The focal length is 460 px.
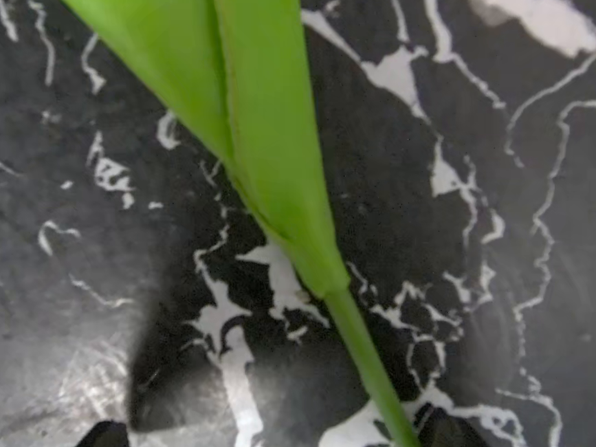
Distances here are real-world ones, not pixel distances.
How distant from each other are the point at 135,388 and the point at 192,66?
0.07 m

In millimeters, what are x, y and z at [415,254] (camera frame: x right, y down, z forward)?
(23, 5, 93)

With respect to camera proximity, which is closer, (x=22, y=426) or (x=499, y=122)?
(x=499, y=122)

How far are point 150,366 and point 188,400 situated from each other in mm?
11

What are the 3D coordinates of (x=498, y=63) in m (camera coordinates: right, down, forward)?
(0.036, -0.027, 0.082)

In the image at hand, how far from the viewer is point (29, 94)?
84mm

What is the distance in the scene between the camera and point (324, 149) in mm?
87

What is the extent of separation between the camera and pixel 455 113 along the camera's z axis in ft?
0.28

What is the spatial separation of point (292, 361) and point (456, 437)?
34 mm

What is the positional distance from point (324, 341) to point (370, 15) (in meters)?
0.06

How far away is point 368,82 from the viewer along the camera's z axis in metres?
0.08

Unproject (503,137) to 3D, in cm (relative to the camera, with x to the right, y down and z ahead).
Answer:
(3.8, -1.5, 8.6)

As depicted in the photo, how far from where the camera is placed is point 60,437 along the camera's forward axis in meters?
0.11

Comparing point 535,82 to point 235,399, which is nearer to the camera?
point 535,82

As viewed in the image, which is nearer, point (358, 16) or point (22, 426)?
point (358, 16)

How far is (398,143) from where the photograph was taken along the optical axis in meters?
0.09

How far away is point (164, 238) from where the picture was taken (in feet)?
0.30

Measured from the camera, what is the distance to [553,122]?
85 mm

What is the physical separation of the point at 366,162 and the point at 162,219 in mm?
41

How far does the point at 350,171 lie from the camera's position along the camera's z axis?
0.09 meters

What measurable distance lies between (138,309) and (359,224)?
0.05 meters
